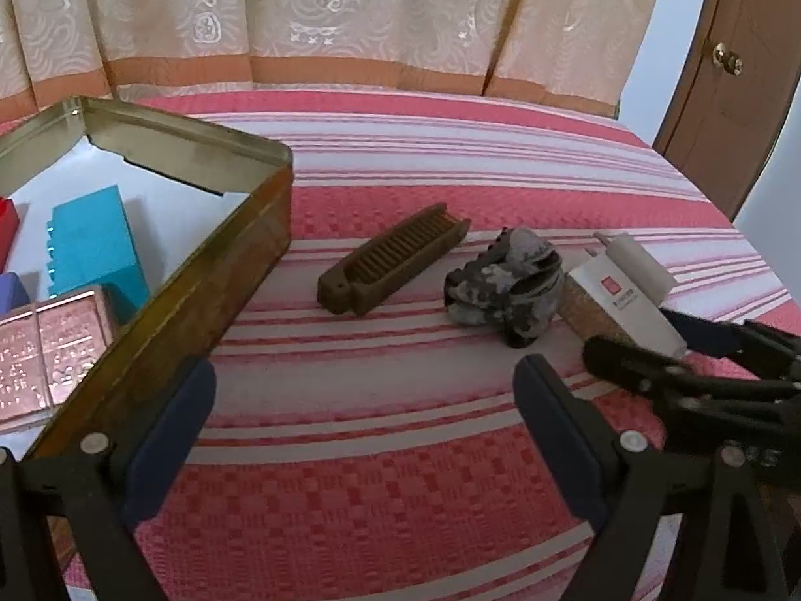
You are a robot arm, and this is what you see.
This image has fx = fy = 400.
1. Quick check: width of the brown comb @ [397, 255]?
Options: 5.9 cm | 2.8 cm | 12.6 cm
2.8 cm
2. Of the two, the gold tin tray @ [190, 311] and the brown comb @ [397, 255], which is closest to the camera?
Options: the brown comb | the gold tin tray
the gold tin tray
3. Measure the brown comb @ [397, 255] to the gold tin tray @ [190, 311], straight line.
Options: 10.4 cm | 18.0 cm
10.4 cm
